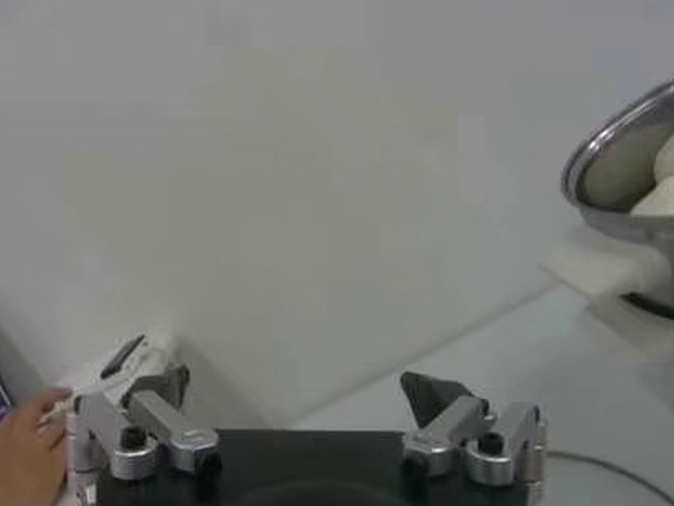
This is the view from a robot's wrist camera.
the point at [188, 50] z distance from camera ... 64 cm
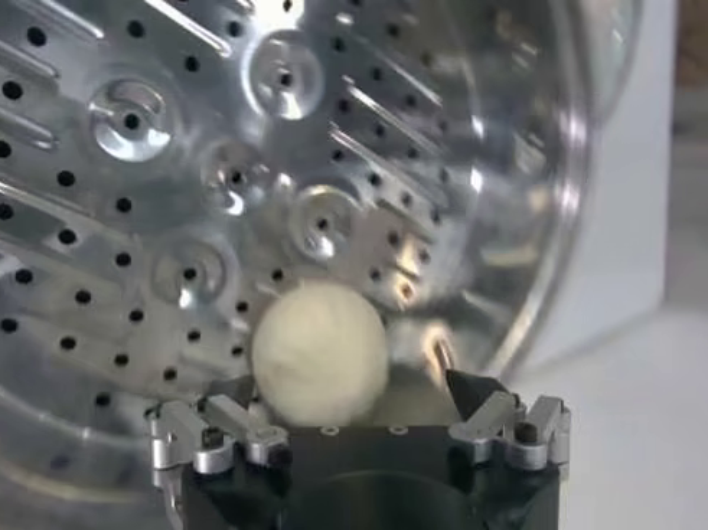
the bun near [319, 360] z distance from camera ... 25 cm
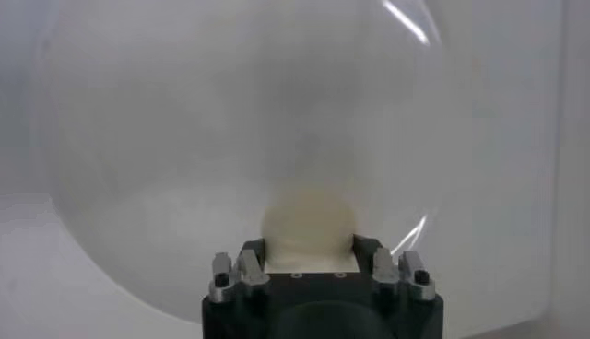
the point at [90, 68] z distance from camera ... 22 cm
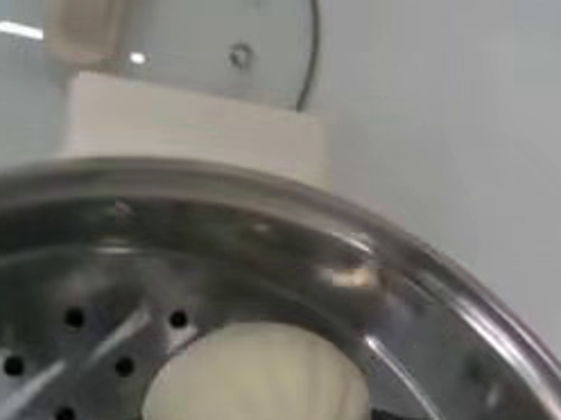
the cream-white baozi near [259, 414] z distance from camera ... 23 cm
